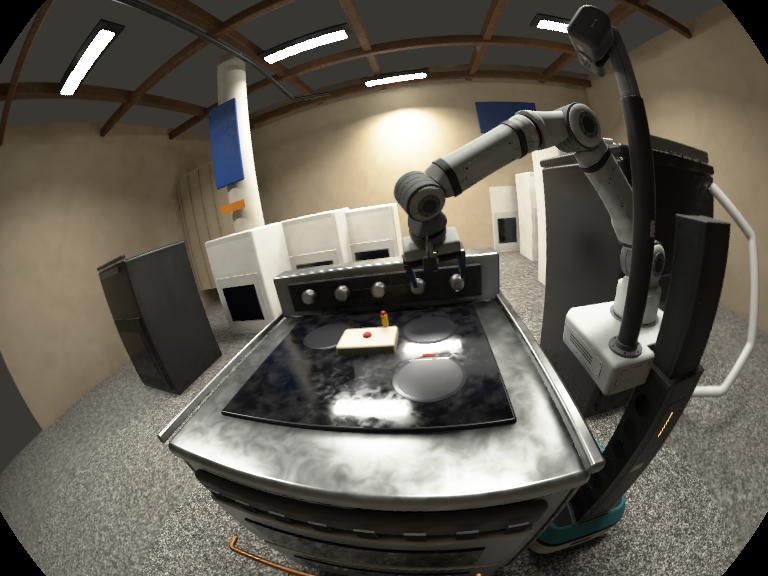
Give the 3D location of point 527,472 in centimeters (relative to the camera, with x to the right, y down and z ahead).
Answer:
(24.5, 31.6, 33.5)

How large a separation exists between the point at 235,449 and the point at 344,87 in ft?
20.276

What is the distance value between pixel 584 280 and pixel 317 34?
374.2 cm

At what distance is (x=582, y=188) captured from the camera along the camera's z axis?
1.141 meters

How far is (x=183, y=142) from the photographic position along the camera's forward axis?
4.032 meters

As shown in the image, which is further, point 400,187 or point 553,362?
point 553,362

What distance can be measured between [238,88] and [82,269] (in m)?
3.420

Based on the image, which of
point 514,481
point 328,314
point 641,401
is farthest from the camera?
point 328,314

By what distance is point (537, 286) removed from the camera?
3358 mm

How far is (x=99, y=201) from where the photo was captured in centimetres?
231.5

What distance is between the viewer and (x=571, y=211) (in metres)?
1.322

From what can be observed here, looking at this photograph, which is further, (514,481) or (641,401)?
(641,401)

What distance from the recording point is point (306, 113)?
15.817 feet

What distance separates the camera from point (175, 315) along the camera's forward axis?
2.152 metres

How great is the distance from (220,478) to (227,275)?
3108mm

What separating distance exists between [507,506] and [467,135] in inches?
223.72

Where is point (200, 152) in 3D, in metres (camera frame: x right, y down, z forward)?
(-4.227, -3.121, 4.599)

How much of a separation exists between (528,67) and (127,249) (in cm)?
850.3

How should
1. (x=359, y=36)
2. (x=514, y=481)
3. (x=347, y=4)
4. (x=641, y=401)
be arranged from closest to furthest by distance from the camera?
(x=514, y=481) → (x=641, y=401) → (x=347, y=4) → (x=359, y=36)

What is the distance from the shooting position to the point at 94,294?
230.4 centimetres

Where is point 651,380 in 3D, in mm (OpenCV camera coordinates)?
(616, 213, 368)

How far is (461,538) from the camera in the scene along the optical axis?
327mm

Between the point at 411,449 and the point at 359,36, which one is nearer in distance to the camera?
the point at 411,449
